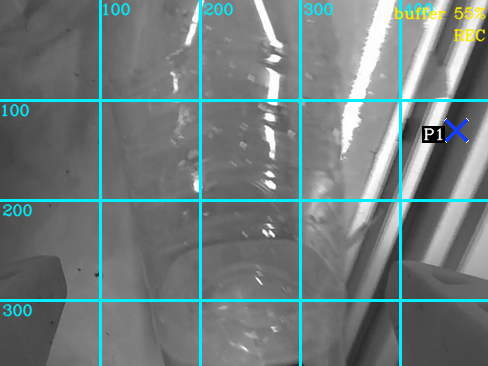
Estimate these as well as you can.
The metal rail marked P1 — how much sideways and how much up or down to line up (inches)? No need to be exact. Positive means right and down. (4, 0)
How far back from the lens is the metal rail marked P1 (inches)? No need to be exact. 6
